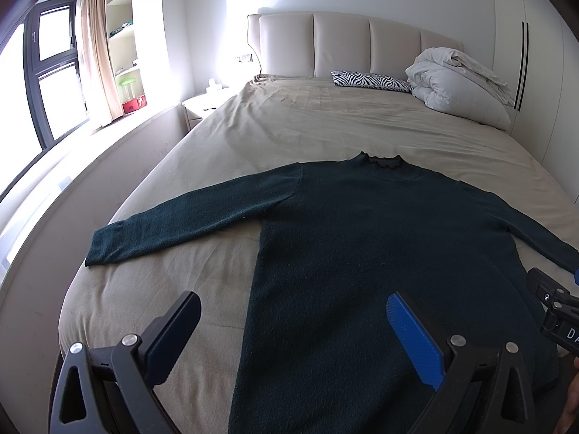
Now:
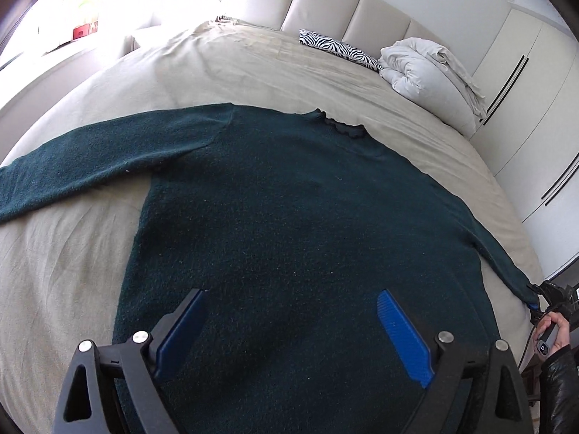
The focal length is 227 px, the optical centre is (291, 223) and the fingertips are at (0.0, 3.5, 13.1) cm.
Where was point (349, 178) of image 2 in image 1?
[393, 201]
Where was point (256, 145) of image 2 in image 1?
[322, 191]
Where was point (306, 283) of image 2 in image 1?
[367, 271]
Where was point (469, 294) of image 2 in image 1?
[503, 270]
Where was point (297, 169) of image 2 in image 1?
[353, 202]
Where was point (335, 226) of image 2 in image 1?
[384, 235]
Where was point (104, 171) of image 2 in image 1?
[226, 219]
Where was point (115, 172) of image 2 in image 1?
[235, 219]
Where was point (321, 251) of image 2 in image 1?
[375, 251]
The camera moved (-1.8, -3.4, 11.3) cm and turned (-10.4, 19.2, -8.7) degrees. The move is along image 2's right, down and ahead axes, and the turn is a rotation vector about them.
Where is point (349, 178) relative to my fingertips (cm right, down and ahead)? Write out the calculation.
In image 1: (393, 201)
Lens distortion: too large to triangulate
Estimated depth ~ 27.9 cm
Right of the camera ~ 7.4 cm
Down from the camera ~ -5.8 cm
Offset = (right, down, depth) - fingertips = (7.4, -5.8, 27.9) - (0.0, 3.5, 13.1) = (7.4, -9.3, 14.8) cm
Between the fingers? no
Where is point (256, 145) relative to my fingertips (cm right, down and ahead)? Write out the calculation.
In image 1: (322, 191)
Lens distortion: small
With the camera's turn undone = (322, 191) rotated by (10.4, -19.2, 8.7) degrees = (253, 146)
Parallax in x = 253 - 256 = -3 px, too small to triangulate
Estimated depth ~ 25.0 cm
Right of the camera ~ -4.2 cm
Down from the camera ~ -9.1 cm
Offset = (right, down, depth) - fingertips = (-4.2, -9.1, 25.0) - (0.0, 3.5, 13.1) = (-4.2, -12.6, 11.9) cm
Between the fingers? no
